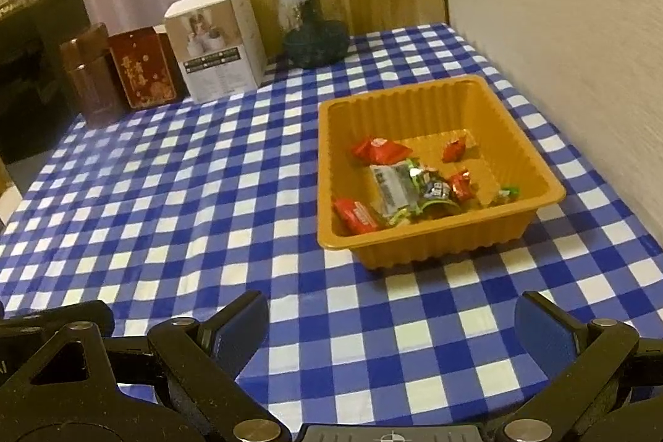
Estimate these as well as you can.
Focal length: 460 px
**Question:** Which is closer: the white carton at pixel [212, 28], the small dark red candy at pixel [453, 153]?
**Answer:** The small dark red candy

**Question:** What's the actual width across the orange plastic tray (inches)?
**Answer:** About 8.5 inches

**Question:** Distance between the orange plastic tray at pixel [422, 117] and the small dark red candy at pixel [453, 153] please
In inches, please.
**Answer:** About 3.0 inches

